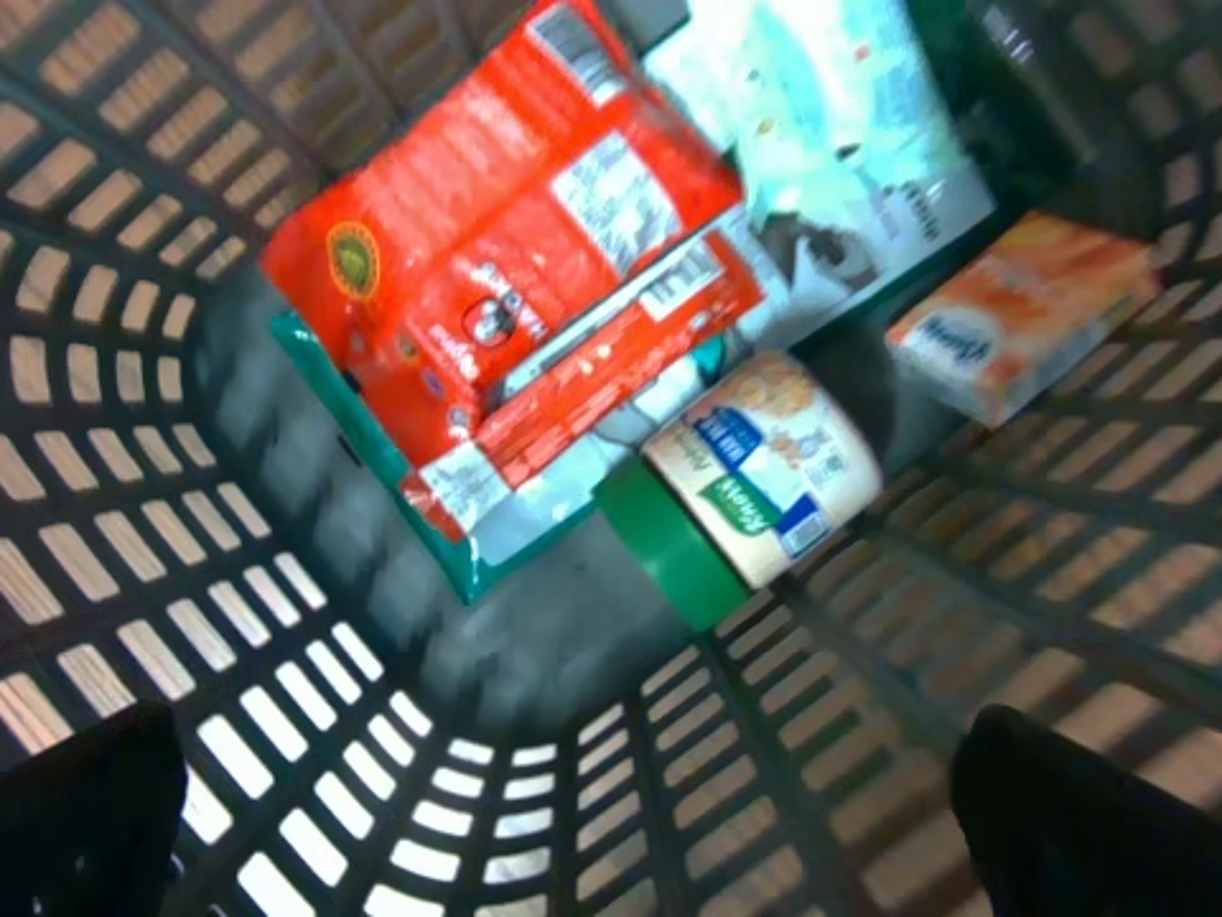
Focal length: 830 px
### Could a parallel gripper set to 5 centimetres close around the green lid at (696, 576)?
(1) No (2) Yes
(2) Yes

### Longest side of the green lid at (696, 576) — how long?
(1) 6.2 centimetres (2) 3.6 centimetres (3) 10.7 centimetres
(1) 6.2 centimetres

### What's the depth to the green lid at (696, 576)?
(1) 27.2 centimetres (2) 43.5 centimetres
(1) 27.2 centimetres

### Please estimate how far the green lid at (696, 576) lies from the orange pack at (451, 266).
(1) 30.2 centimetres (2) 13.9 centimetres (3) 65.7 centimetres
(2) 13.9 centimetres

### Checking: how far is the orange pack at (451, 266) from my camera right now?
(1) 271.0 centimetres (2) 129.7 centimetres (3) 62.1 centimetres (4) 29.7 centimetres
(4) 29.7 centimetres

